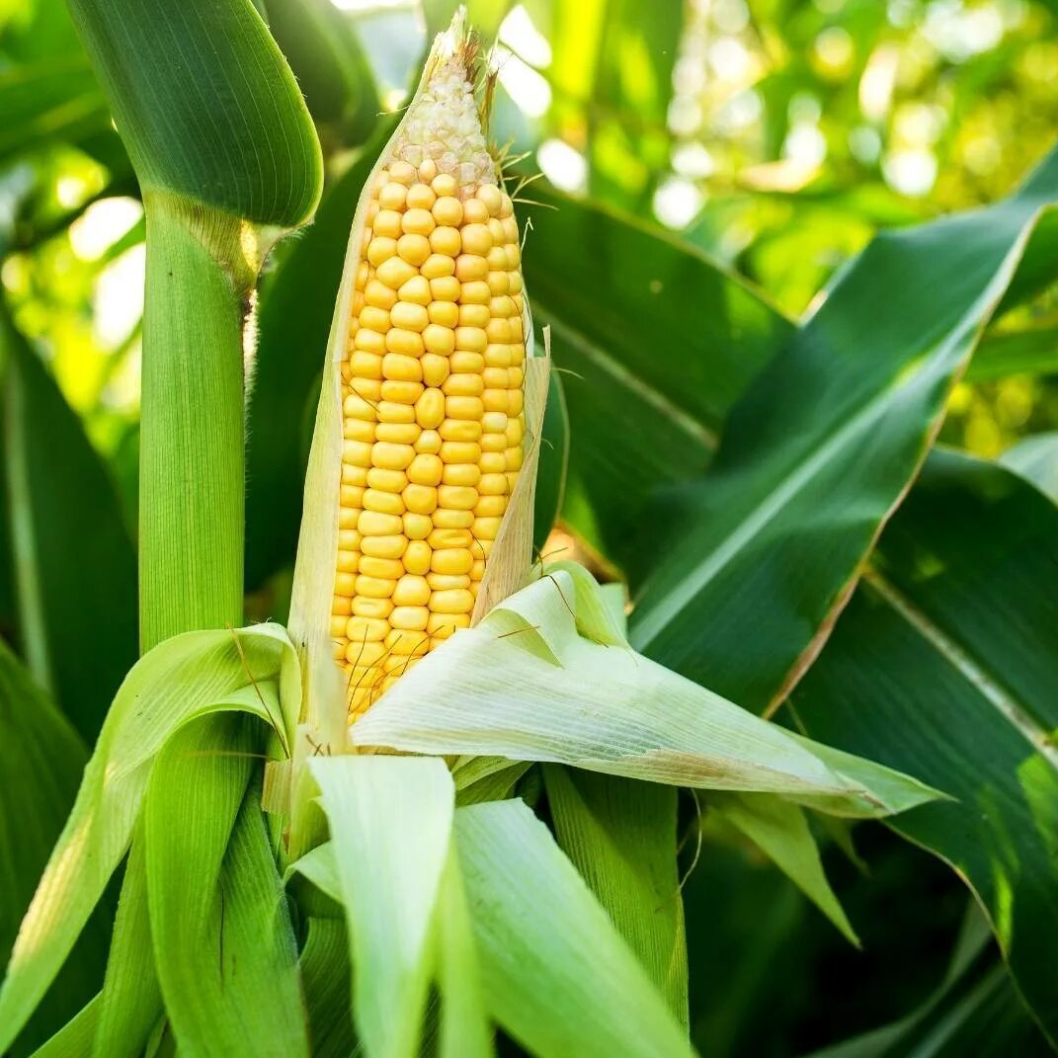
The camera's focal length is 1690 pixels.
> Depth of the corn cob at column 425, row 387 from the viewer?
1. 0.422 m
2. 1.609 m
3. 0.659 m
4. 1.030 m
1
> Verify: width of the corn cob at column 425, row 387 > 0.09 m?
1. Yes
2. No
2
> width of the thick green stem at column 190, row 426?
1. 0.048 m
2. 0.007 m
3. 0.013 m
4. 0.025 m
4
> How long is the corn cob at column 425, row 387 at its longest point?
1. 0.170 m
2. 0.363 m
1
